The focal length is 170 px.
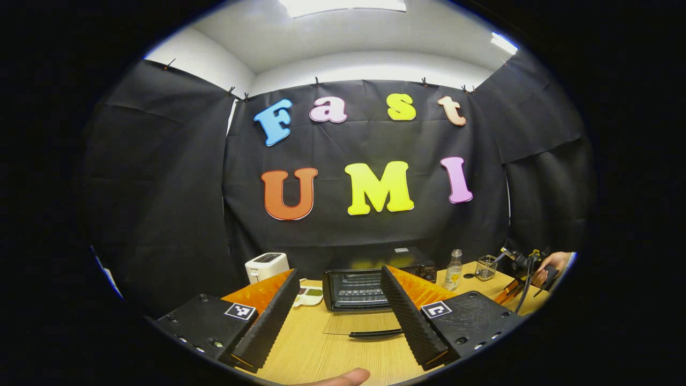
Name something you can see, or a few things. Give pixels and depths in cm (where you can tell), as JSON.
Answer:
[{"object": "light wooden table", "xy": [321, 354]}, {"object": "black electric oven", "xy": [370, 281], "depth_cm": 56.8}]

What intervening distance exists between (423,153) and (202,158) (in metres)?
1.174

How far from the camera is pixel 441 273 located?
2.061 feet

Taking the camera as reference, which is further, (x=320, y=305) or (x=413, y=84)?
(x=413, y=84)

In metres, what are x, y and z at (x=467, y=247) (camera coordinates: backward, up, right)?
(-0.703, -0.318, 0.689)

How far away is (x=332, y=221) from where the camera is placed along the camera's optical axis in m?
0.816

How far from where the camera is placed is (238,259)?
78.9 centimetres

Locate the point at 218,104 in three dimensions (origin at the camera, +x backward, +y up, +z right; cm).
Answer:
(-71.5, 65.1, -76.3)

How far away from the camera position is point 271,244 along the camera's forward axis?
31.49 inches

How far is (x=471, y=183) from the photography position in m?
0.743

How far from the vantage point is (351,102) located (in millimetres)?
910

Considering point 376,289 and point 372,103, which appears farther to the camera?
point 372,103

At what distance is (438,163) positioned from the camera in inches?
31.66

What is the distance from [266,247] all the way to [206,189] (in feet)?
1.534

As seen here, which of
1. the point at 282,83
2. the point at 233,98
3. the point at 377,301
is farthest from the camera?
the point at 282,83

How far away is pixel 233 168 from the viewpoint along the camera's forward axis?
0.815 metres

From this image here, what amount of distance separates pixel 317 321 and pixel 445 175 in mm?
936

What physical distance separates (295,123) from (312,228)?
27.12 inches
